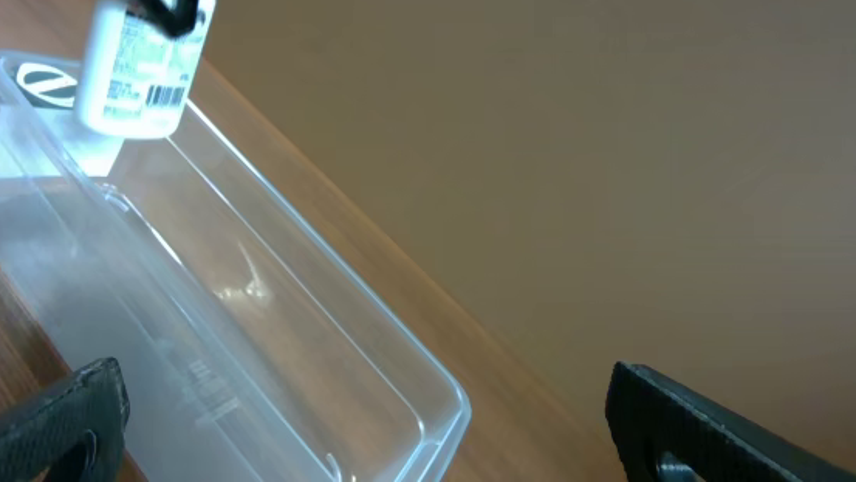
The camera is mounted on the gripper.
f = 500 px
how much do we shift the wrist sideways to center the fingers on the white bottle
Use centimeters. Left by 13.4 cm.
Please report the distance between the lens and the white bottle. Use centimeters. Approx. 27.5 cm.
Up-down offset from the TCP line to the white bottle, per the wrist camera (centimeters)? Up by 2.5 cm.
